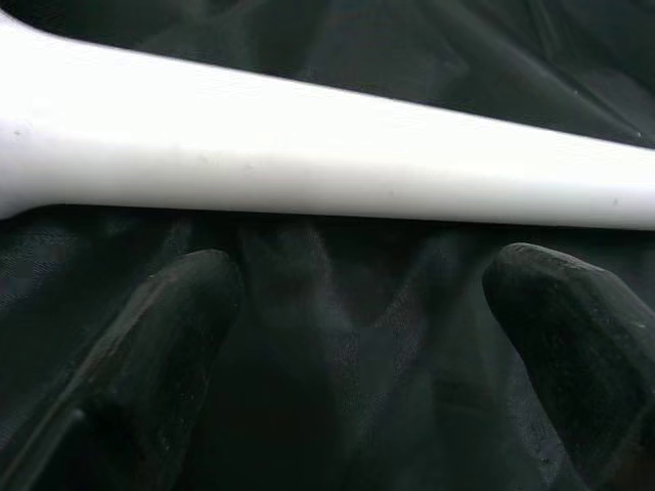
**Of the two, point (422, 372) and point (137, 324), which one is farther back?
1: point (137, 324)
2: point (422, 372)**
2

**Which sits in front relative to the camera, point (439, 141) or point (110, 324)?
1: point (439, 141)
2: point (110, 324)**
2

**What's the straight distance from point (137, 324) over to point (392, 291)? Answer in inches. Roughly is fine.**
3 inches

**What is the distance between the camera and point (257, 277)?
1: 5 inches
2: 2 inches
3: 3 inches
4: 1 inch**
1

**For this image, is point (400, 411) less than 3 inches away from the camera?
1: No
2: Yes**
1

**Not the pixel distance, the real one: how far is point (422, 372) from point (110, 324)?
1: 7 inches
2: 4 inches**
2

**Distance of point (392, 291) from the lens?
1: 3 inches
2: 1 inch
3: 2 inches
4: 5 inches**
4

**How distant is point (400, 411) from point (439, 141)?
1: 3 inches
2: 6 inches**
1

